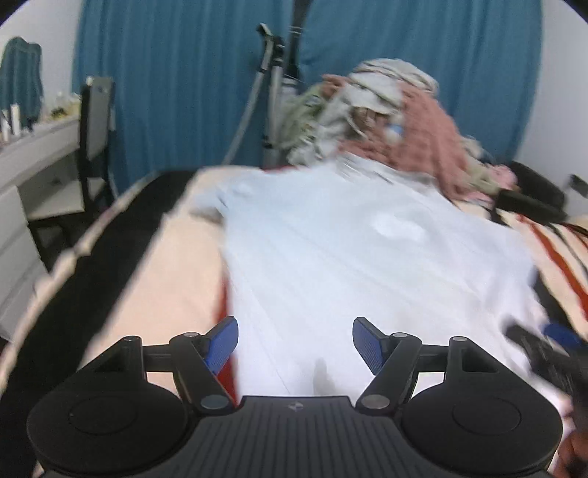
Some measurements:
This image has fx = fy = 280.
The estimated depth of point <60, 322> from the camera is 9 inches.
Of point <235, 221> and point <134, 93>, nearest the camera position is point <235, 221>.
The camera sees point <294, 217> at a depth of 18 inches.
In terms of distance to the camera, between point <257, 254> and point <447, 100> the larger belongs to point <447, 100>.
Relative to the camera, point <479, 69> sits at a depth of 48 inches.
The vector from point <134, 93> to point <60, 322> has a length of 64 inches.
